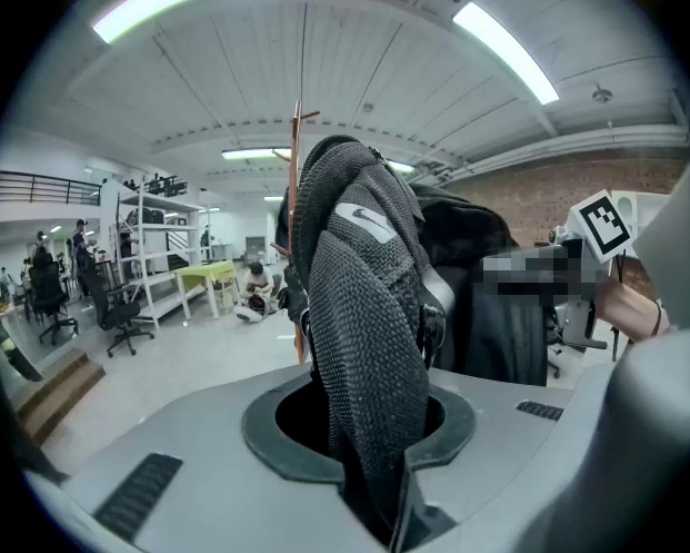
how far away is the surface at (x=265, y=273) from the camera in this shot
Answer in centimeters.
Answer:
252 cm
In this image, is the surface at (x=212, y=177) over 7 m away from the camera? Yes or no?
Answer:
No
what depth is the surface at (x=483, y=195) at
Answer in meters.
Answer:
2.46 m
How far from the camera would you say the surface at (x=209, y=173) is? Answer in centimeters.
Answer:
316 cm
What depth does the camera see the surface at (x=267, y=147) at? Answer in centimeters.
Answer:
214 cm
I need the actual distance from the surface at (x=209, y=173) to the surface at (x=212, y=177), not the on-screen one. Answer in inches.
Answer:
9 in
